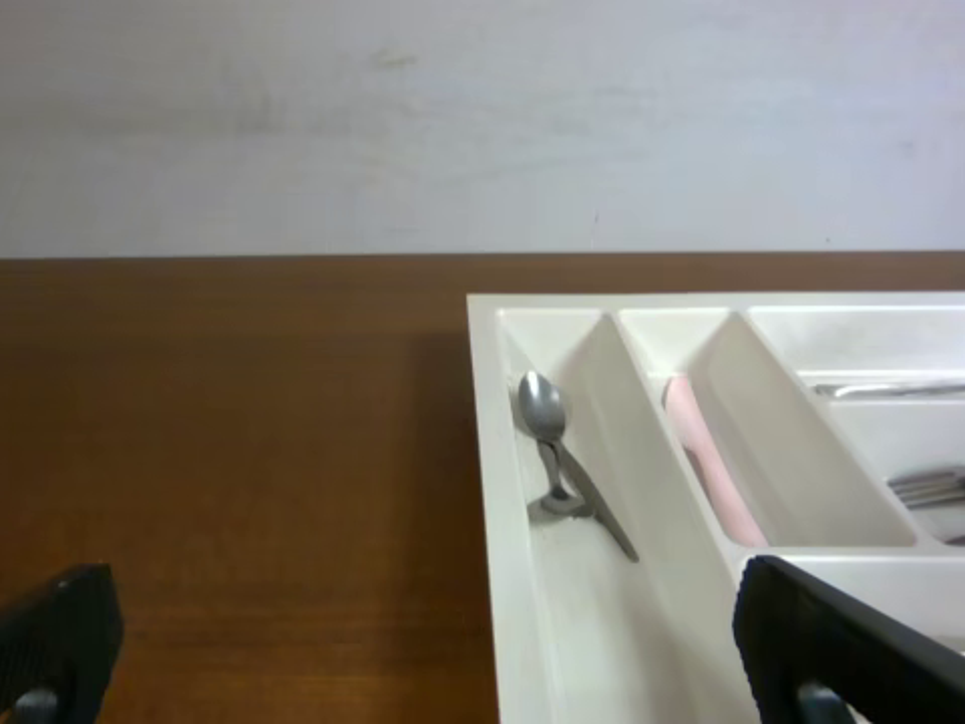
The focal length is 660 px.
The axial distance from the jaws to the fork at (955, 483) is 0.197 meters.
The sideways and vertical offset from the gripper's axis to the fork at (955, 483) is 0.265 meters right and 0.126 meters down.
